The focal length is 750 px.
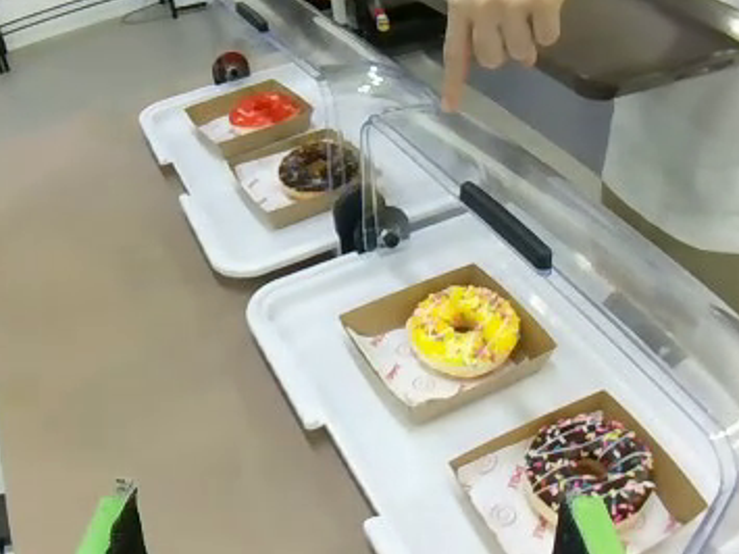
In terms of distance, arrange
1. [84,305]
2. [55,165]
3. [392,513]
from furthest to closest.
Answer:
[55,165]
[84,305]
[392,513]

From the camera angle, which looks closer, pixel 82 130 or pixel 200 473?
pixel 200 473

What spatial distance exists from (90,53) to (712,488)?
3812mm

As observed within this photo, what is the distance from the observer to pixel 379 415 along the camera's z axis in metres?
0.614

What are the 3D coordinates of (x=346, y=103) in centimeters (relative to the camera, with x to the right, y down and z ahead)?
(-1.9, -15.3, 65.9)

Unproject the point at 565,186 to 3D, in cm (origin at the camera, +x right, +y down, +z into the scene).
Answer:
(14.5, -6.7, 54.9)

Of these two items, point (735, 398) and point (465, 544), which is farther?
point (465, 544)

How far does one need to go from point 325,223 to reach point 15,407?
14.56 inches

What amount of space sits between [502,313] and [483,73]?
262.1cm

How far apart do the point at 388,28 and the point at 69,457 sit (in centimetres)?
295.4

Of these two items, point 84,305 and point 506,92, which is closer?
point 84,305

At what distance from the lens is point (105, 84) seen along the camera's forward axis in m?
3.341

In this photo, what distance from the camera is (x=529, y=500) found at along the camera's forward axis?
1.753 feet

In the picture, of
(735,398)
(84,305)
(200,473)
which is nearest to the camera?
(735,398)

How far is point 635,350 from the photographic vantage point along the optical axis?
0.407 m

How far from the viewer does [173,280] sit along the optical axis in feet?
2.554

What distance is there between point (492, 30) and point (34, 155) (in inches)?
31.81

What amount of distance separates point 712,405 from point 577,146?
235.1 cm

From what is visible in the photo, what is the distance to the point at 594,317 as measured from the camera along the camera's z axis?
0.426 metres

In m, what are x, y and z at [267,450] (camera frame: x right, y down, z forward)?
(-0.082, 0.141, 0.602)

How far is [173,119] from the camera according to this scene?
3.430 feet

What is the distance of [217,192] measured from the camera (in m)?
0.893

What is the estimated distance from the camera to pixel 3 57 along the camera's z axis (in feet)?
12.330
